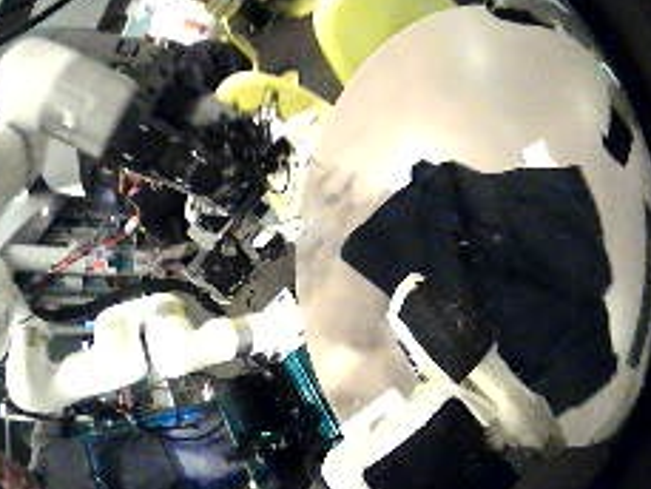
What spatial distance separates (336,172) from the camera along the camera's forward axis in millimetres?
402

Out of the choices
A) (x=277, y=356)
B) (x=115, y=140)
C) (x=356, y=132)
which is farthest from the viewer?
(x=277, y=356)

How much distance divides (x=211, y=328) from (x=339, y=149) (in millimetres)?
428

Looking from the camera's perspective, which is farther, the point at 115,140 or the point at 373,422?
the point at 373,422

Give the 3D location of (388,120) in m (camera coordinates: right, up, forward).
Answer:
(0.117, 0.211, 0.348)

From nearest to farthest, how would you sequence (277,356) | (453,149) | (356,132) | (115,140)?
(115,140)
(453,149)
(356,132)
(277,356)

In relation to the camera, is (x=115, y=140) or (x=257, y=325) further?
(x=257, y=325)

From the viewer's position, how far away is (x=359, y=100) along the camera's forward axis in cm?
38.3

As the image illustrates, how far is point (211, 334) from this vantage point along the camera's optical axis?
34.4cm

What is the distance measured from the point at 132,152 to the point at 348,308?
0.359 m

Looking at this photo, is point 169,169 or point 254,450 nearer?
point 169,169

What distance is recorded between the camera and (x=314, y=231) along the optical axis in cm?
42.3

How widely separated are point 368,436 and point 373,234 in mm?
346

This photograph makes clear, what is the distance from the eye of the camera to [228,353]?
35.7 cm

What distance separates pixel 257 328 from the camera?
0.426m

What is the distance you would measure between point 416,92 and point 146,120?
394 millimetres

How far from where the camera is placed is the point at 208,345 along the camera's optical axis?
12.96 inches

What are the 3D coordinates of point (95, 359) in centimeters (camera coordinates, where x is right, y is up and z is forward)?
(-35.7, -19.0, 18.2)

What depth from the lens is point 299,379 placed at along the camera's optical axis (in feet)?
1.556

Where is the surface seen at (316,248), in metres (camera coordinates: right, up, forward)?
(-0.015, -0.008, 0.414)

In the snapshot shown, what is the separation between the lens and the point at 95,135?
0.286ft

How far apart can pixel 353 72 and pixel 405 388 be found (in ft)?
2.265

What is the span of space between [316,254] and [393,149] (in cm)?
23.0
